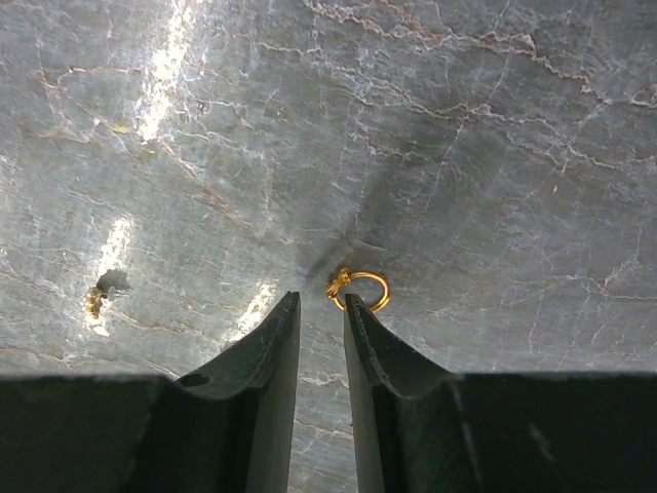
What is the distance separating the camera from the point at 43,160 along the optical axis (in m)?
0.139

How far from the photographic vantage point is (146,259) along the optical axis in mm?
159

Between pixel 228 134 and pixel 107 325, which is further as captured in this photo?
pixel 107 325

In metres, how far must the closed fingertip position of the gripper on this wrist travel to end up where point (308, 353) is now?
0.042

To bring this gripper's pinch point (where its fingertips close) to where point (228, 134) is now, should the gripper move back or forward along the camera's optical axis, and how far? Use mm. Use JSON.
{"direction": "back", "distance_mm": 21}

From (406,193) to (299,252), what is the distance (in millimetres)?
45

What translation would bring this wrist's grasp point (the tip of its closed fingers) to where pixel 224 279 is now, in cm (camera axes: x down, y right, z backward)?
(-0.8, -3.9, -1.3)

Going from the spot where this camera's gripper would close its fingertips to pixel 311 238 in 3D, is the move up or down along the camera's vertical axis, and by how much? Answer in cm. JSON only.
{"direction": "up", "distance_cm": 2.4}

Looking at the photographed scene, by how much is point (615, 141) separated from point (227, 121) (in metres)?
0.118

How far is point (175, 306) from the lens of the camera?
17.2 centimetres

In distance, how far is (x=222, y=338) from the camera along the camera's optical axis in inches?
7.11

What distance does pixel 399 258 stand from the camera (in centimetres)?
14.8

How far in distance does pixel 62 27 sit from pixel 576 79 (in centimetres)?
14.7

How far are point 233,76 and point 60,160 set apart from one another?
0.072 m

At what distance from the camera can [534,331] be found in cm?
16.1

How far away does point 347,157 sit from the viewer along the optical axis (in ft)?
0.422

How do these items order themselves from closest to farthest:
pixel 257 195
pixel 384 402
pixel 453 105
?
pixel 384 402 → pixel 453 105 → pixel 257 195

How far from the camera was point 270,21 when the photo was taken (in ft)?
0.358

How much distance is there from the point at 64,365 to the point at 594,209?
0.244 meters

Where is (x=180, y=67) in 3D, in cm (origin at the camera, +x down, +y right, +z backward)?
(-5.3, -4.3, -11.8)

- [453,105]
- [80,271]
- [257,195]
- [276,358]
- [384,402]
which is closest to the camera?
[384,402]

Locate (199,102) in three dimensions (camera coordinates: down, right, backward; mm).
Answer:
(-45, -39, -123)

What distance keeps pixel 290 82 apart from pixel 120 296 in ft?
0.383

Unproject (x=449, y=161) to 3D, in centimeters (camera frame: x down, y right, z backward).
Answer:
(-2.7, 3.9, -12.6)

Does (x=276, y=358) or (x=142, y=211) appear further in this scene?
(x=142, y=211)

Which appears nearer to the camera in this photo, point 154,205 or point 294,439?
point 154,205

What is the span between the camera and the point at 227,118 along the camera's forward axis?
0.411 feet
